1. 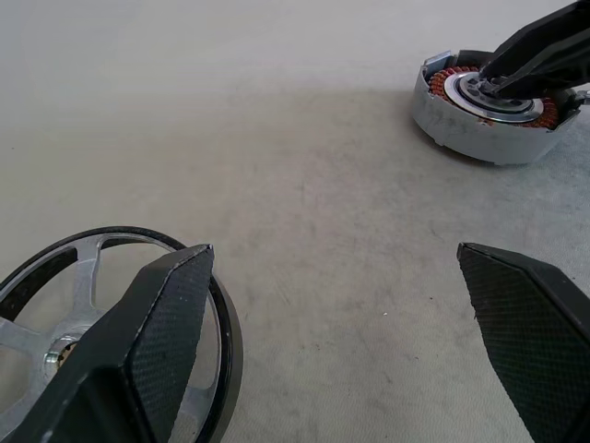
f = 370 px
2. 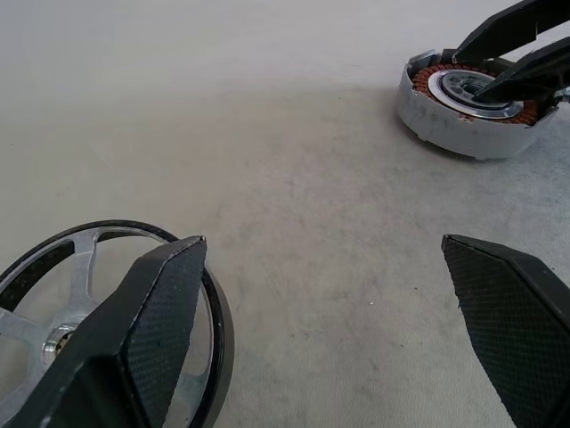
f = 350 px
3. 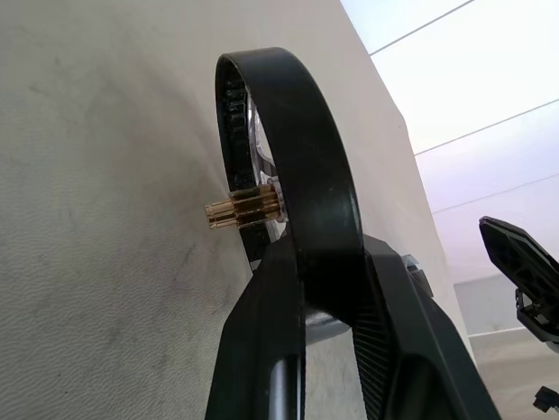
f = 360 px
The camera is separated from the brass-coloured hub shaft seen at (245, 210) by 114mm.
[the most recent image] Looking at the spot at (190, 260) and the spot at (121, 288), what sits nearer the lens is the spot at (121, 288).
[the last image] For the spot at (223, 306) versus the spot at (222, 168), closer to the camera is the spot at (223, 306).
